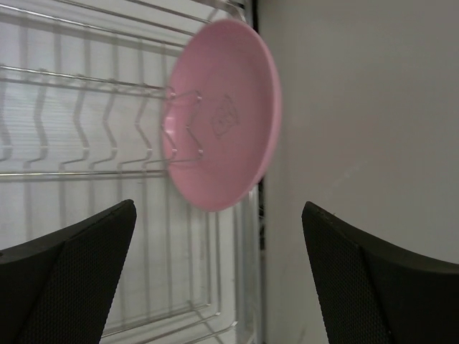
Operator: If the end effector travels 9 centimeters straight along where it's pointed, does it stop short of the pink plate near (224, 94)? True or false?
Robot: True.
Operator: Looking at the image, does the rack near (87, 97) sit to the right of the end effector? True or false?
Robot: False.
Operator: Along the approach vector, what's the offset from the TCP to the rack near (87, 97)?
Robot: Estimated 203 millimeters.
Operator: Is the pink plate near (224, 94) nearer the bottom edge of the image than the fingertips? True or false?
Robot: False.
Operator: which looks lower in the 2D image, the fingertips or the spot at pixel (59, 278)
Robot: The spot at pixel (59, 278) is lower in the 2D image.
